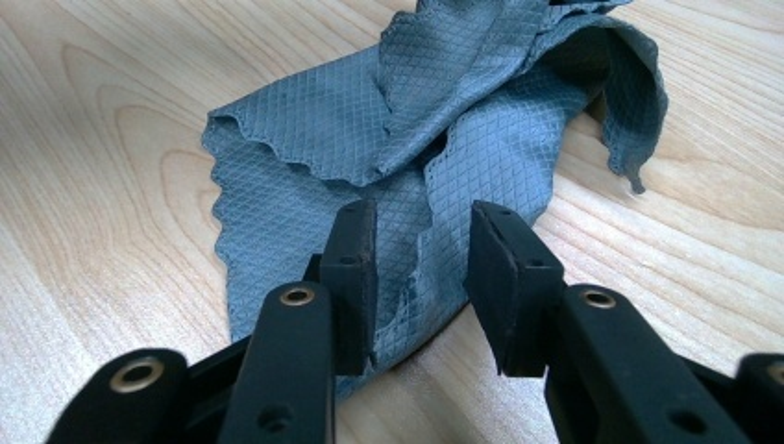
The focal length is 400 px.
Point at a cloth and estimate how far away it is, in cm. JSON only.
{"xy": [416, 124], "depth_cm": 11.5}
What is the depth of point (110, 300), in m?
0.106
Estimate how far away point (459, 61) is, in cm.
11.8
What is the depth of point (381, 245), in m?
0.104
